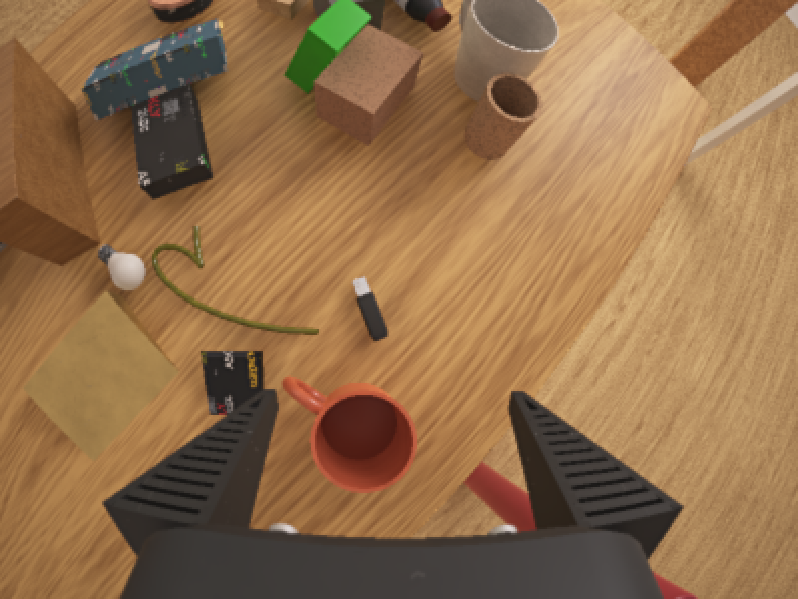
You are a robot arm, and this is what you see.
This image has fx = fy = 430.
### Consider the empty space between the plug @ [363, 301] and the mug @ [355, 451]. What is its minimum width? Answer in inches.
1.5

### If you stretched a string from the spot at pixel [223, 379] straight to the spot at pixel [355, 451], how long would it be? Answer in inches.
5.3

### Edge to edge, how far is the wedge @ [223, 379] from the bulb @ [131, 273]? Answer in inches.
3.5

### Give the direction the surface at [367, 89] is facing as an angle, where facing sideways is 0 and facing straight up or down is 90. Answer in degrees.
90

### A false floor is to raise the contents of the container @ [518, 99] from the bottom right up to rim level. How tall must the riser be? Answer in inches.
3.1

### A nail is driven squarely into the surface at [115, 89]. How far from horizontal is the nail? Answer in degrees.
31

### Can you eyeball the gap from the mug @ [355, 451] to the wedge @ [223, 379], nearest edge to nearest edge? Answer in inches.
1.4

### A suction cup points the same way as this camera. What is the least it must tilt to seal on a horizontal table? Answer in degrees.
11

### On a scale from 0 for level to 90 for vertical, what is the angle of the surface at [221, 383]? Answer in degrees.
19

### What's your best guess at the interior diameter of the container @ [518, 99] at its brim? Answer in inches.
1.8

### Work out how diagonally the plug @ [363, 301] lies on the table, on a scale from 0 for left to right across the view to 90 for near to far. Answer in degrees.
68

